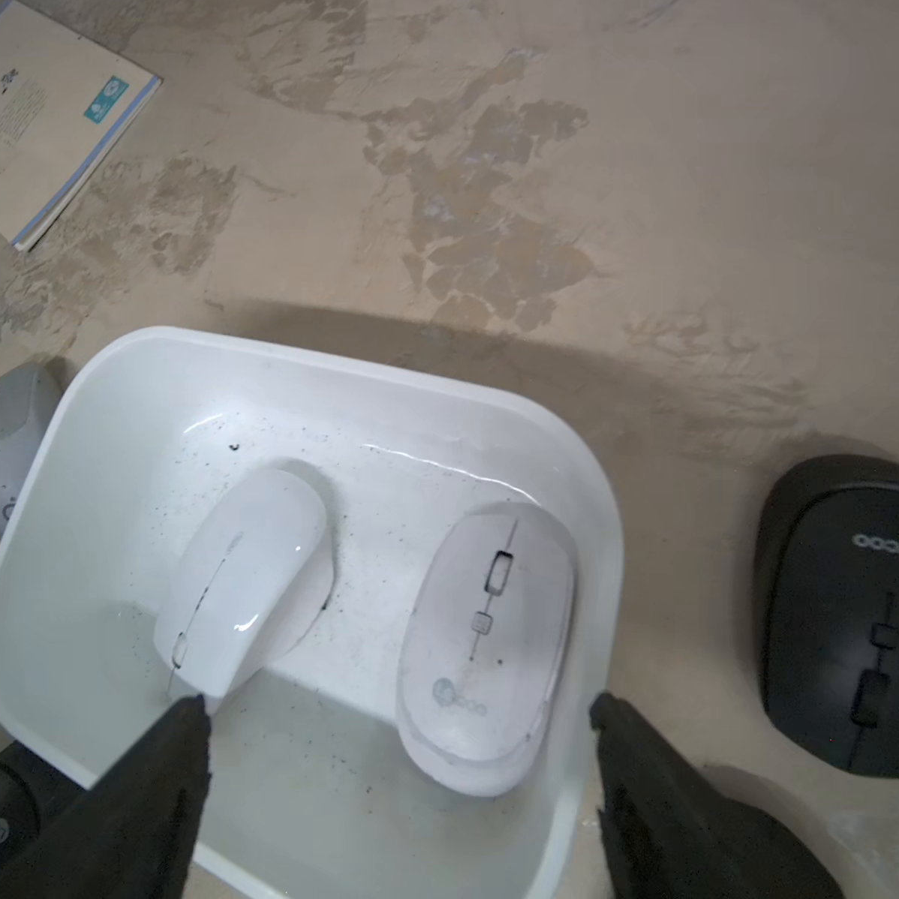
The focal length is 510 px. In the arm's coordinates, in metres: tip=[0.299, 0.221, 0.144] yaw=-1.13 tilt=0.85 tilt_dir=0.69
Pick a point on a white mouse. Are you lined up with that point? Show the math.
White mouse: pixel (486, 634)
Spot straight below the gripper: (478, 691)
Gap right in the picture ~ 0.004 m
Gap up in the picture ~ 0.019 m
Picture right, in the arm's axes = (cos(yaw), sin(yaw)) = (cos(-1.13), sin(-1.13)) = (0.427, -0.904)
Picture up, in the arm's axes = (-sin(yaw), cos(yaw)) = (0.904, 0.427)
Move = gap right * picture right + gap up * picture up = 0.004 * (0.427, -0.904) + 0.019 * (0.904, 0.427) = (0.019, 0.004) m
New position = tip + move = (0.299, 0.221) + (0.019, 0.004) = (0.318, 0.225) m
Length of the move = sqrt(0.019**2 + 0.004**2) = 0.019 m
Lined up (within 0.02 m)? 0.019 < 0.02, so yes
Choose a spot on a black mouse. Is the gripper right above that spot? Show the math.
Black mouse: pixel (871, 563)
Spot straight below the gripper: (478, 691)
Gap right in the picture ~ 0.130 m
Gap up in the picture ~ 0.039 m
Picture right, in the arm's axes = (cos(yaw), sin(yaw)) = (cos(-1.13), sin(-1.13)) = (0.427, -0.904)
Picture up, in the arm's axes = (-sin(yaw), cos(yaw)) = (0.904, 0.427)
Move = gap right * picture right + gap up * picture up = 0.130 * (0.427, -0.904) + 0.039 * (0.904, 0.427) = (0.091, -0.101) m
New position = tip + move = (0.299, 0.221) + (0.091, -0.101) = (0.390, 0.120) m
Length of the move = sqrt(0.091**2 + (-0.101)**2) = 0.136 m
Lined up (within 0.02 m)? 0.136 >= 0.02, so no
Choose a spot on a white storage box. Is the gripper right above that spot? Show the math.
White storage box: pixel (326, 819)
Spot straight below the gripper: (478, 691)
Gap right in the picture ~ -0.065 m
Gap up in the picture ~ -0.046 m
Picture right, in the arm's axes = (cos(yaw), sin(yaw)) = (cos(-1.13), sin(-1.13)) = (0.427, -0.904)
Picture up, in the arm's axes = (-sin(yaw), cos(yaw)) = (0.904, 0.427)
Move = gap right * picture right + gap up * picture up = -0.065 * (0.427, -0.904) + (-0.046) * (0.904, 0.427) = (-0.069, 0.039) m
New position = tip + move = (0.299, 0.221) + (-0.069, 0.039) = (0.230, 0.260) m
Length of the move = sqrt((-0.069)**2 + 0.039**2) = 0.079 m
Lined up (within 0.02 m)? 0.079 >= 0.02, so no
